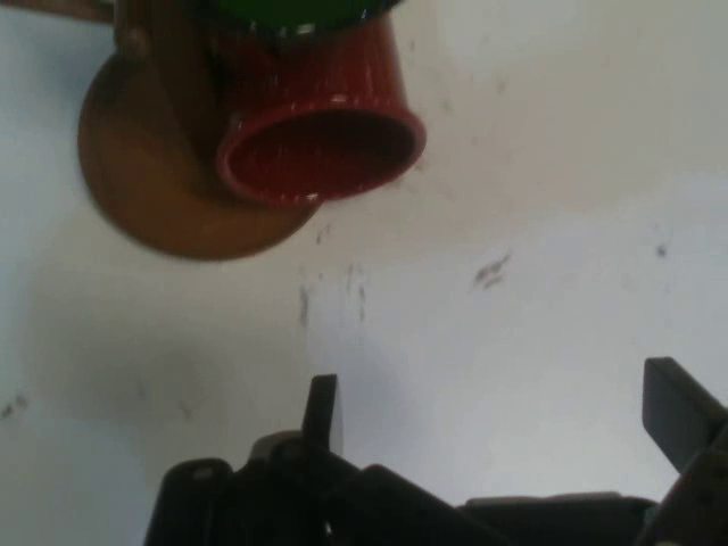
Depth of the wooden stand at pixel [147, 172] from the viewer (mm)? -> Roughly 386 mm.
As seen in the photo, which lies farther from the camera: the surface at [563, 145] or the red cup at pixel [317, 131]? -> The surface at [563, 145].
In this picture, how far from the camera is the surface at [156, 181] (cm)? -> Roughly 38.6 cm.
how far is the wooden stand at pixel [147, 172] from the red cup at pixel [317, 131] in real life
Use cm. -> Roughly 10.1 cm.
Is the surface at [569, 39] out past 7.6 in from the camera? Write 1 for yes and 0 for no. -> 1
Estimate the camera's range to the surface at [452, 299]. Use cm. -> Roughly 39.2 cm.
